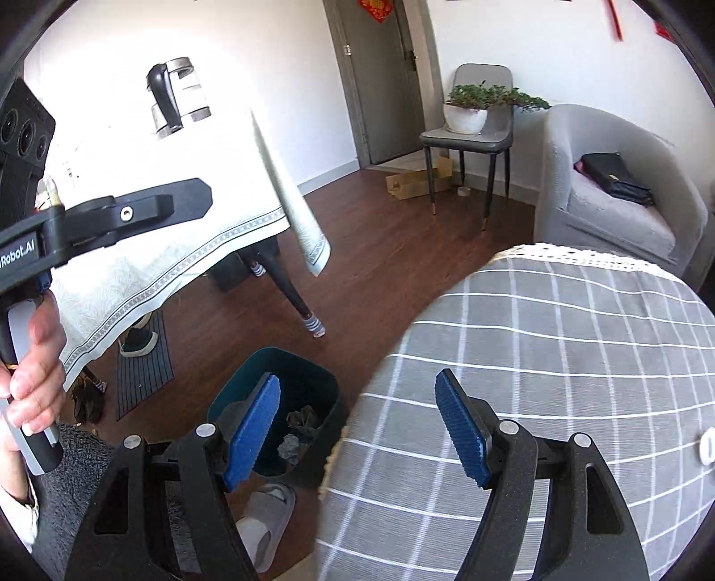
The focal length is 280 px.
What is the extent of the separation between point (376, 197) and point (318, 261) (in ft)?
3.939

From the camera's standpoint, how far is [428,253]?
1.138 meters

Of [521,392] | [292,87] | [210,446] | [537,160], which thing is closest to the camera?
[210,446]

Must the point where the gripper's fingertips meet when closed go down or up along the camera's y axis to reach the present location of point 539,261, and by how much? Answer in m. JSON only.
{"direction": "up", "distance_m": 0.076}

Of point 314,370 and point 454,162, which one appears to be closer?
point 314,370

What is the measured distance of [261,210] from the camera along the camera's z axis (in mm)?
510

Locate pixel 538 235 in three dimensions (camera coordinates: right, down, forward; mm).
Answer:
(686, -251, 854)

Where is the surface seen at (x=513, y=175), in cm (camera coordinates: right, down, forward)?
(90.7, -73.3, 128.5)

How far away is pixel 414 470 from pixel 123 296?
1.866ft

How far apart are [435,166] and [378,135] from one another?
858mm

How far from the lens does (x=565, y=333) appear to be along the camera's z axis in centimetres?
16.6

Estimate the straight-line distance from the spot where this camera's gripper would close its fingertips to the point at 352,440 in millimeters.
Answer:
49

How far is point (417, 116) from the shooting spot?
221.8 cm

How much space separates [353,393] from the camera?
743 mm

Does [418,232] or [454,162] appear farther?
[454,162]

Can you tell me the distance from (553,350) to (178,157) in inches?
23.28

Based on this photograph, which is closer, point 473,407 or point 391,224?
point 473,407

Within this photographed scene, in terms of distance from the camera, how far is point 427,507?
112 millimetres

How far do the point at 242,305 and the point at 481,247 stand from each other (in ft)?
3.530

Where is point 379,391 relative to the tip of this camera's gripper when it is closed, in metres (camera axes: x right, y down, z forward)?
(0.013, 0.021, 0.040)

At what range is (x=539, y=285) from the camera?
0.662ft

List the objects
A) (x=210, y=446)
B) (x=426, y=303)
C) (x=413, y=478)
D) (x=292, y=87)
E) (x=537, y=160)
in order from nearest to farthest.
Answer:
(x=210, y=446) < (x=413, y=478) < (x=426, y=303) < (x=537, y=160) < (x=292, y=87)

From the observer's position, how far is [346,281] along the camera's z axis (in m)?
1.106

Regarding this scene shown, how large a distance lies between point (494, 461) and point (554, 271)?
0.221 meters

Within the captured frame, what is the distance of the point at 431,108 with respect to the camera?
7.152 feet

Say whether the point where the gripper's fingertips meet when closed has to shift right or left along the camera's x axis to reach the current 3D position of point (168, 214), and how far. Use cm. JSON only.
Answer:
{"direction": "left", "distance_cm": 7.7}

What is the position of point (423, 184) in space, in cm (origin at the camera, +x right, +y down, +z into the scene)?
(40.2, -70.8, 152.6)
